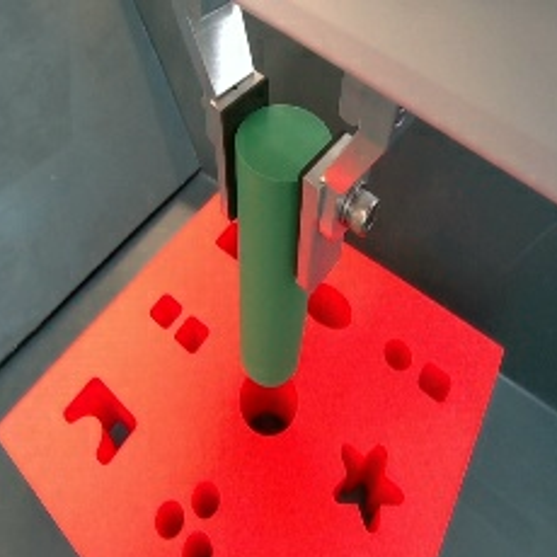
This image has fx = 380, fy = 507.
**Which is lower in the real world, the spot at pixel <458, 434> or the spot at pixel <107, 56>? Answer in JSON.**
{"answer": "spot at pixel <458, 434>"}

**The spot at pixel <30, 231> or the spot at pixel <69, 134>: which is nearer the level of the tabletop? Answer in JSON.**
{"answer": "spot at pixel <30, 231>"}

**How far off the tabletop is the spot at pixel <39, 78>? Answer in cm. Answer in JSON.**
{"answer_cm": 8.3}

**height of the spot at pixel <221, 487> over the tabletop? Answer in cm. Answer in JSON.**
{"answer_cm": 5.0}

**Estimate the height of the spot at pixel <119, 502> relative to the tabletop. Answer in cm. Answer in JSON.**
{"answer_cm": 5.0}

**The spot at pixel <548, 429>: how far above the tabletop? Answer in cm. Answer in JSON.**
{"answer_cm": 0.0}

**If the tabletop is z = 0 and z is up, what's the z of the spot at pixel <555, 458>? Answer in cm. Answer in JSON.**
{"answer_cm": 0.0}

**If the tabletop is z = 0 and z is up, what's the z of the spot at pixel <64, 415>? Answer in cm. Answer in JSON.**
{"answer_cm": 4.8}

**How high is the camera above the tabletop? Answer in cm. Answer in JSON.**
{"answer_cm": 25.6}

